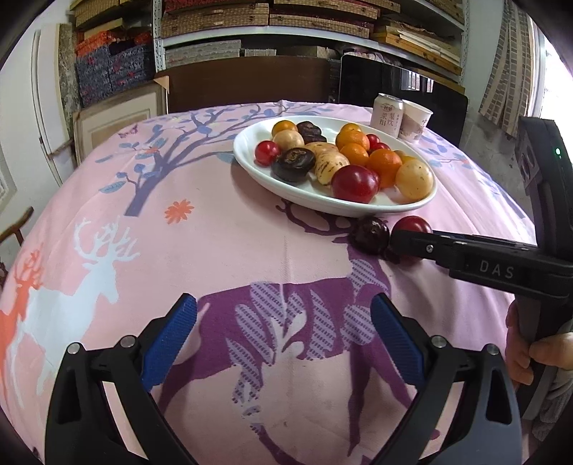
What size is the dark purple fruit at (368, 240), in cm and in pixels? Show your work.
Real size ≈ 3.1 cm
Opposite edges: (366, 254), (374, 216)
Size in pixels = √((374 - 366)² + (254 - 216)²) = 39 px
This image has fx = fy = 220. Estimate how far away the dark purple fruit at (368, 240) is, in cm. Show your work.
Distance from the camera = focal length × real size / size in pixels = 220 × 3.1 / 39 = 17.5 cm
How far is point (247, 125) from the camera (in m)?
0.37
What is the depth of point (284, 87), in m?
0.92
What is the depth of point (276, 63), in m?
0.84
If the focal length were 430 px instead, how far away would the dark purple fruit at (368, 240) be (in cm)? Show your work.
Distance from the camera = focal length × real size / size in pixels = 430 × 3.1 / 39 = 34.2 cm
